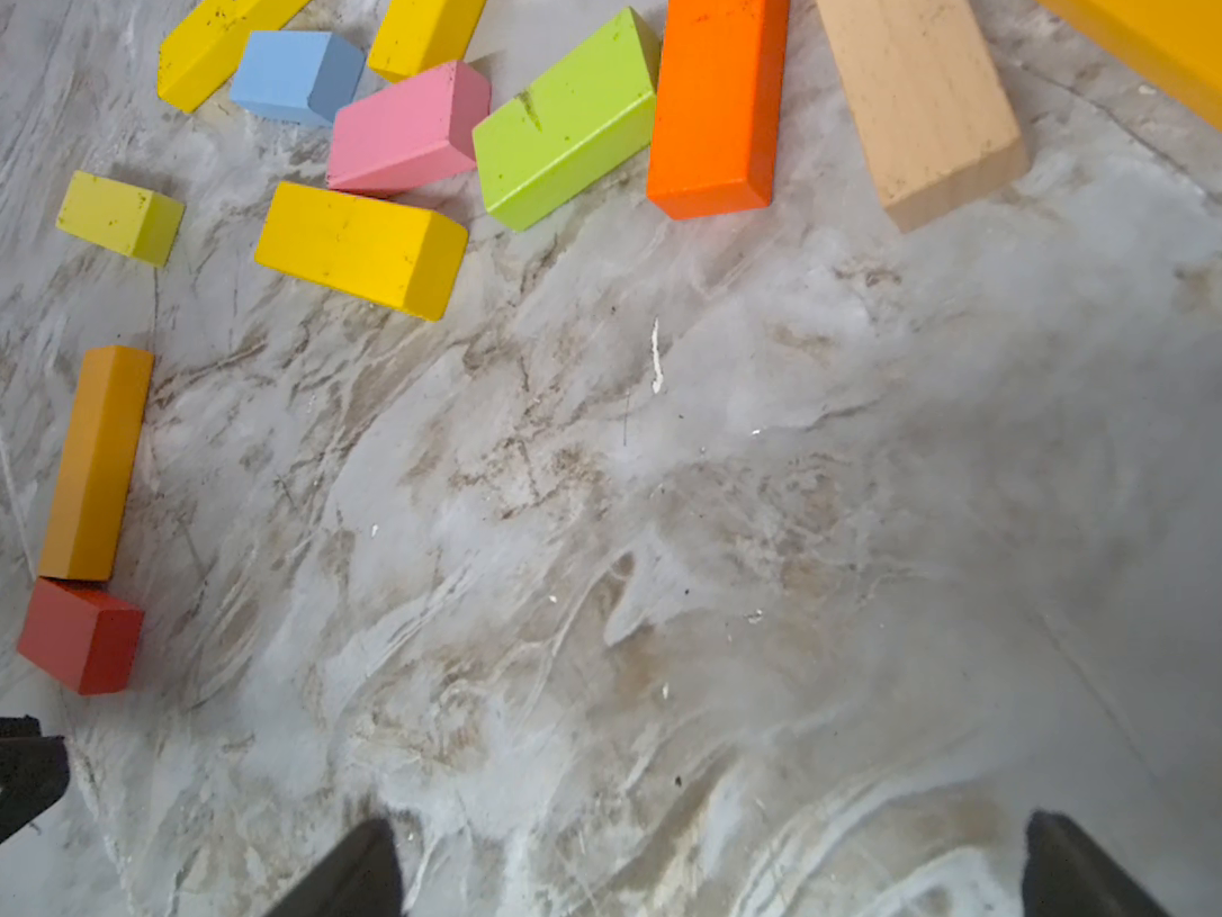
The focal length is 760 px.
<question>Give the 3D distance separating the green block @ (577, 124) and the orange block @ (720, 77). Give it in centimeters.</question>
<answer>4.4 cm</answer>
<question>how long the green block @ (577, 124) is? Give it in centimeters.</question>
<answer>6.2 cm</answer>
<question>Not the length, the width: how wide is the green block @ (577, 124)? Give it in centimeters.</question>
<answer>3.3 cm</answer>
